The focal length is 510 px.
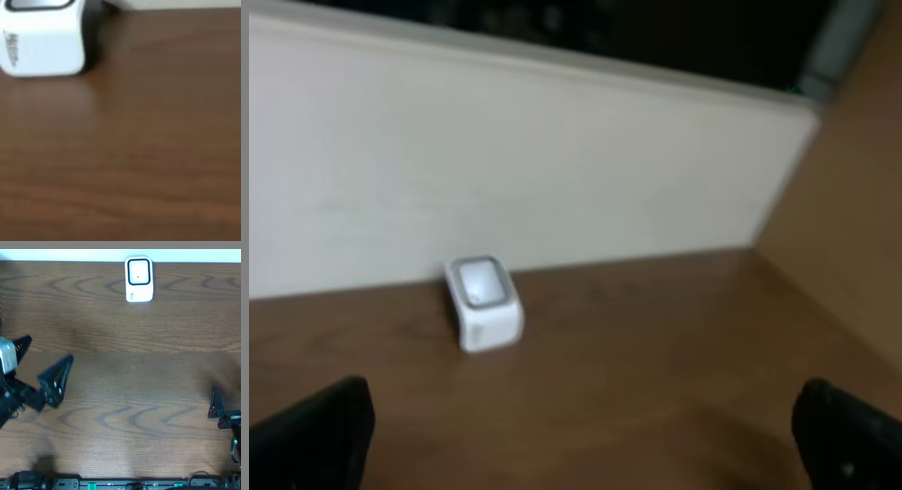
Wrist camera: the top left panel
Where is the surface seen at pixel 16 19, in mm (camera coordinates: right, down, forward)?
(-97, -98, 507)

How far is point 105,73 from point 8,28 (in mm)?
100

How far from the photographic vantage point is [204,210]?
33.6cm

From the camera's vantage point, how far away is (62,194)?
1.236 ft

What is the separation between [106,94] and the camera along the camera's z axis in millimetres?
477

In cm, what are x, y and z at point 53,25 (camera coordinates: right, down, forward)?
(-6.1, -9.0, 49.4)

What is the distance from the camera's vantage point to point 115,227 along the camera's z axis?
0.34 meters

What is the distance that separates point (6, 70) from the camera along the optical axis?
53.2cm

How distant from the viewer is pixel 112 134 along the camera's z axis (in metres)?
0.42

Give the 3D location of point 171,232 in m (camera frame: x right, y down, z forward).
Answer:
(0.034, 0.071, 0.327)

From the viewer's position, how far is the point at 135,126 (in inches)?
16.80

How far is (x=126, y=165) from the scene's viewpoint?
0.39 m

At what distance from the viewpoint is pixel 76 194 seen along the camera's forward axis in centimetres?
37.4
